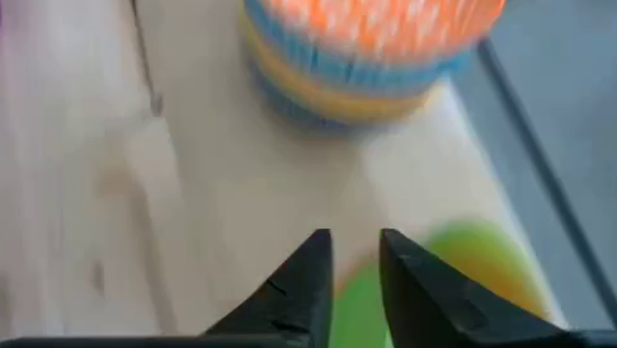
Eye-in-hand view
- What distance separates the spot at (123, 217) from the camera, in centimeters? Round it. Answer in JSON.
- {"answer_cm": 35}
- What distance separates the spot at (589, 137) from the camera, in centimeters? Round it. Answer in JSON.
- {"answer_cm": 160}
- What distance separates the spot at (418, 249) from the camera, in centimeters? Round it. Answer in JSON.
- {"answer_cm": 9}
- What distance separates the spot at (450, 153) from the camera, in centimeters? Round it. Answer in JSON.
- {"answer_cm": 27}
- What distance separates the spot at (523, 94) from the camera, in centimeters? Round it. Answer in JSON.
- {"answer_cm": 162}
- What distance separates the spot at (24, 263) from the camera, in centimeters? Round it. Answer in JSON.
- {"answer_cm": 32}
